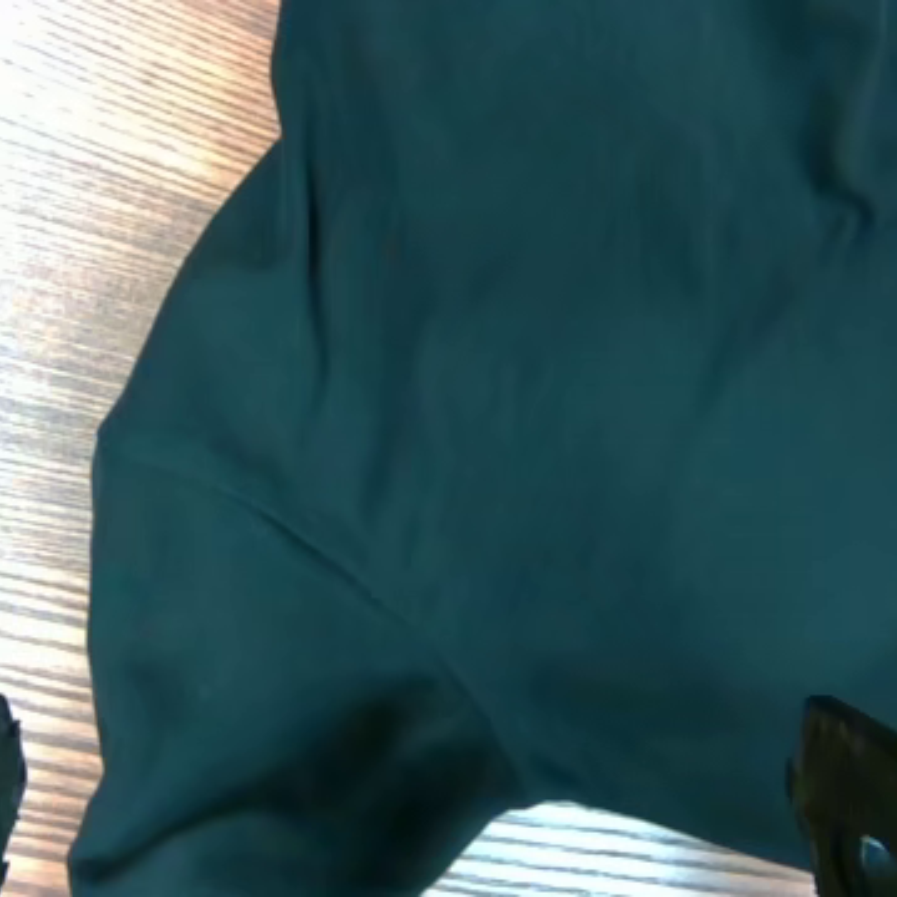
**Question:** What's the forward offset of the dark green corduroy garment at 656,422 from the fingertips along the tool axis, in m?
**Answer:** ~0.192 m

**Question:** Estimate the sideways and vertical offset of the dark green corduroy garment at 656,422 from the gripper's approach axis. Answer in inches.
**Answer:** 3.4 in right, then 1.8 in down

